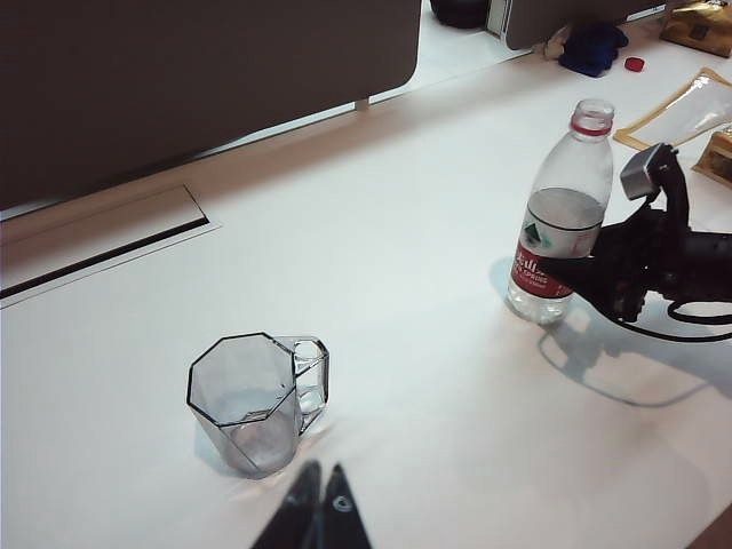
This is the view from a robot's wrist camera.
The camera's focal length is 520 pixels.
Relative to the gripper, the bottle is on the right.
Compared with the jaws, the mug is off to the left.
The approach-axis offset between the TCP and the bottle is 34.4cm.
